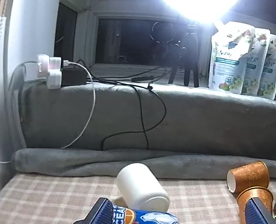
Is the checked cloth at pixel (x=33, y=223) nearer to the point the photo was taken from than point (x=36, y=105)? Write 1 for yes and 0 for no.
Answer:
1
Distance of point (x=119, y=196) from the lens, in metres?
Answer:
The camera is 0.39 metres from point (x=119, y=196).
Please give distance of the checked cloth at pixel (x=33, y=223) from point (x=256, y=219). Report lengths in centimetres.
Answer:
Just about 36 centimetres.
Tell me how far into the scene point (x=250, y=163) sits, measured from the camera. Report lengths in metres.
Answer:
0.44 metres, roughly.
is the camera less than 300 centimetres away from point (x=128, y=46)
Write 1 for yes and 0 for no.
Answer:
1
